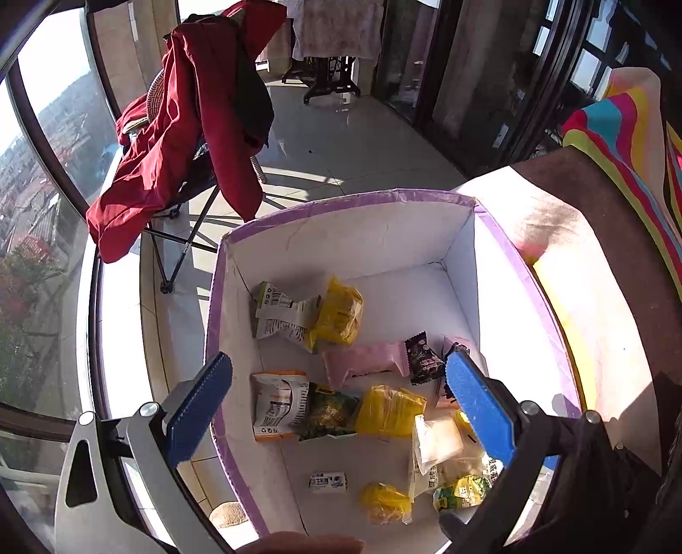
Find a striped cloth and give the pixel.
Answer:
[631, 128]

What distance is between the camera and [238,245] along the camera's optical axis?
0.199 meters

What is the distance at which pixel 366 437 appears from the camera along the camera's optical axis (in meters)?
0.218

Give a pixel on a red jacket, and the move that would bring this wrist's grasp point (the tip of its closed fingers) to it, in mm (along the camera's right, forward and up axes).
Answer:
[179,128], offset (-314, 251, 334)

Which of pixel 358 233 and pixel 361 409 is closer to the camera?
pixel 361 409

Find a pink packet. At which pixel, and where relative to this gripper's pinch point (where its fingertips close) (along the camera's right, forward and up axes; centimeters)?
(362,365), offset (2.2, 11.3, -4.6)

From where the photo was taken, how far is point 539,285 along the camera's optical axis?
19.7cm

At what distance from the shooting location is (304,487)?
19.1 centimetres

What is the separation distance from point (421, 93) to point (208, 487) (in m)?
1.881

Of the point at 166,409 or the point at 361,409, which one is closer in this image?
the point at 166,409

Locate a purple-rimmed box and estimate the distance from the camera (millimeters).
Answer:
(341,200), 210 millimeters

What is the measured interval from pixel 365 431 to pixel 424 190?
22.1 centimetres

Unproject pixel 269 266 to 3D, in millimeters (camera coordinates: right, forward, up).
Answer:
(-68, 248, 13)

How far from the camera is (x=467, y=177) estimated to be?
111.6 centimetres

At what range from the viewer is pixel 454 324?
0.282 meters

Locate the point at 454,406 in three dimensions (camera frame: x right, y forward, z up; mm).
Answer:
(116, 228, -128)

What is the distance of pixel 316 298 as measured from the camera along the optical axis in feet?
0.885

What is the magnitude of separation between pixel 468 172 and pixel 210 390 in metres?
1.360

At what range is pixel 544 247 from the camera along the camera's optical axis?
0.179 metres

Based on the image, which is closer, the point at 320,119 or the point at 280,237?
the point at 280,237

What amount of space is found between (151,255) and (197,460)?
0.719 m
